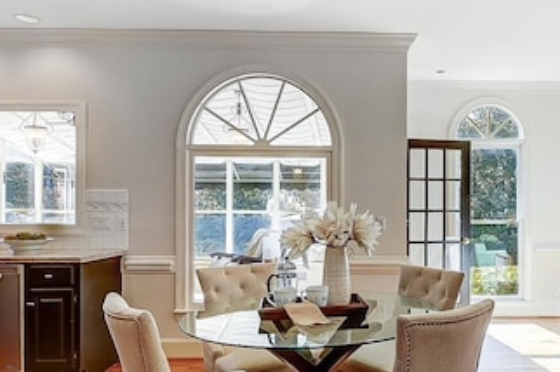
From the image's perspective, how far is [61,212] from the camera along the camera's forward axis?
15.5 feet

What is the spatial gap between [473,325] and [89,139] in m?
3.78

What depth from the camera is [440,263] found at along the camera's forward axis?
544 cm

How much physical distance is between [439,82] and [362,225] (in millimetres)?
3816

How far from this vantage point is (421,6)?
3.67 meters

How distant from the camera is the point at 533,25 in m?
3.90

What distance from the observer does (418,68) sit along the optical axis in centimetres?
531

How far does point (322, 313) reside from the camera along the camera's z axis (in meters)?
2.29

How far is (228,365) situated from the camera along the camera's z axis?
263 cm

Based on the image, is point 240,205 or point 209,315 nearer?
point 209,315

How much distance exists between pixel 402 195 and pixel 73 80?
2.80 metres

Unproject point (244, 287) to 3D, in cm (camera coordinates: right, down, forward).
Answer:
(-19, 60, 315)

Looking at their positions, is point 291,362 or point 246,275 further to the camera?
point 246,275

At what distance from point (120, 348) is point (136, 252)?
8.78 feet

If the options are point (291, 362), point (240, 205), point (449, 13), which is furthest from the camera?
point (240, 205)

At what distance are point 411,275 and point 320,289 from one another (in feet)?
2.55

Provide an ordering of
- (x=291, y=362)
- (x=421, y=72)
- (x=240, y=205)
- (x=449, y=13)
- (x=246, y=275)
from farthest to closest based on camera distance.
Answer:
(x=421, y=72) → (x=240, y=205) → (x=449, y=13) → (x=246, y=275) → (x=291, y=362)

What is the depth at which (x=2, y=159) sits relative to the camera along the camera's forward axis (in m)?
4.79

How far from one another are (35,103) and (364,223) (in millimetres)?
3304

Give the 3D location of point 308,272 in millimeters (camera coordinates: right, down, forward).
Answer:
(256, 725, 4433)

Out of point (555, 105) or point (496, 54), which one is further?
point (555, 105)

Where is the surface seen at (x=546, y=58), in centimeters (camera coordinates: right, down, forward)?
(251, -122, 471)

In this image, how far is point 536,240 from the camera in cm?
556
